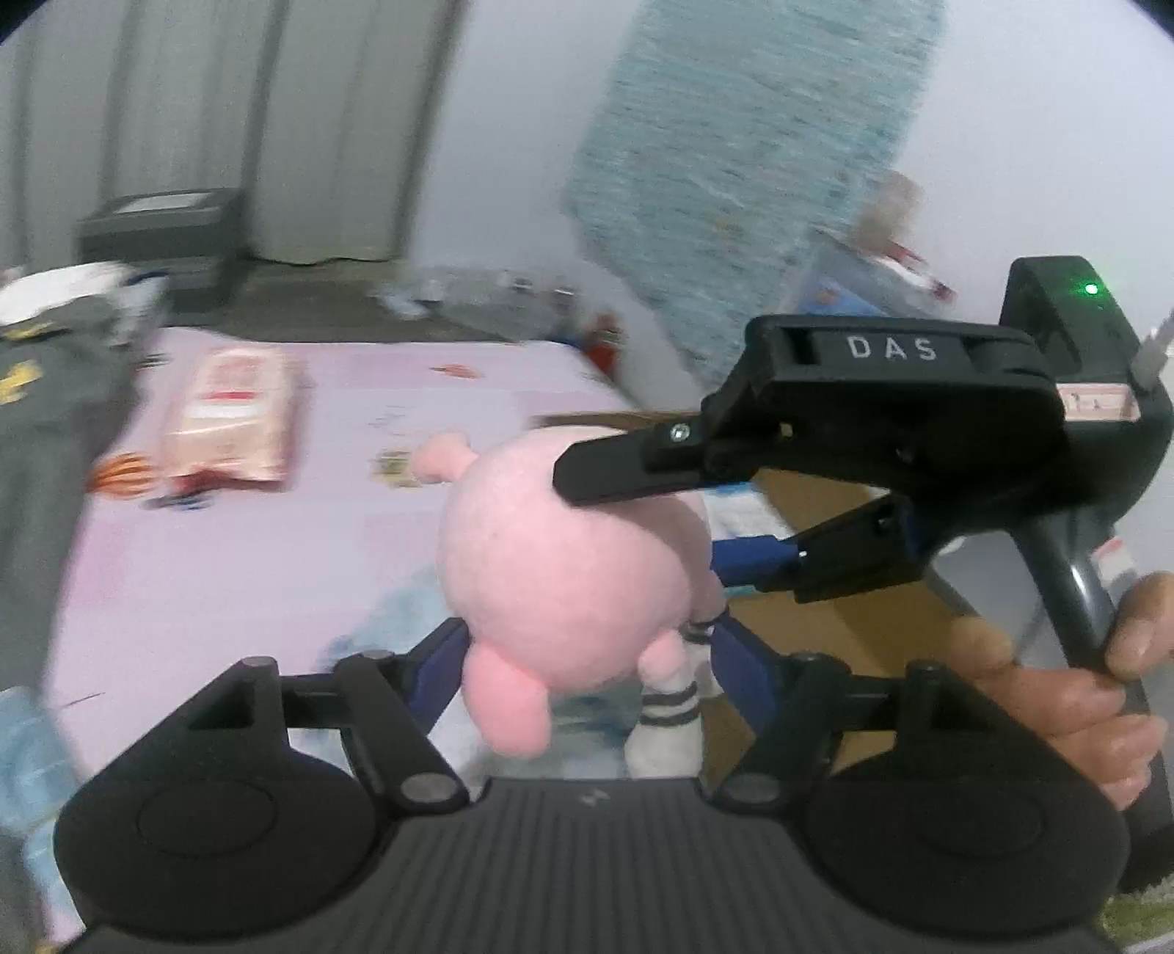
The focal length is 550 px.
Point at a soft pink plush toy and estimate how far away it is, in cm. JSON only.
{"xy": [569, 597], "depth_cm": 14.1}
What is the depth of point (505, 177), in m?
1.883
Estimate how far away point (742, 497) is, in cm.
57.6
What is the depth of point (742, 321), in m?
1.299
